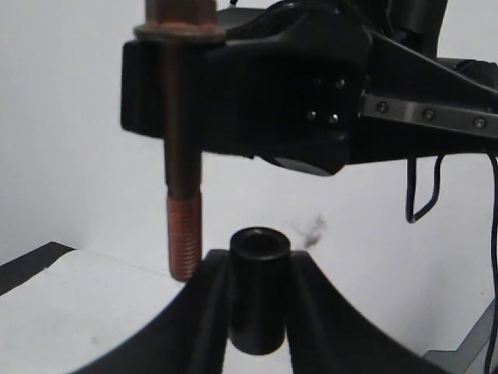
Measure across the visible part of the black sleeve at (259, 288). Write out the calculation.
Real span ≈ 3.5 cm
Opposite edges: (259, 354), (260, 227)
Span in pixels = sqrt((260 - 259)^2 + (354 - 227)^2) = 127 px
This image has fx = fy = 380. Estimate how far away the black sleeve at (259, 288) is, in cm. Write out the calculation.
Depth = focal length * real span / span in pixels = 380 * 3.5 / 127 = 10.5 cm
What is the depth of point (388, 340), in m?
0.07
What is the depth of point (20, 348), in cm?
53.6
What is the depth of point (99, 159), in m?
0.78
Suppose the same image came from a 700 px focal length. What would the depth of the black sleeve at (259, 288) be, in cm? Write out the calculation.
Depth = focal length * real span / span in pixels = 700 * 3.5 / 127 = 19.3 cm
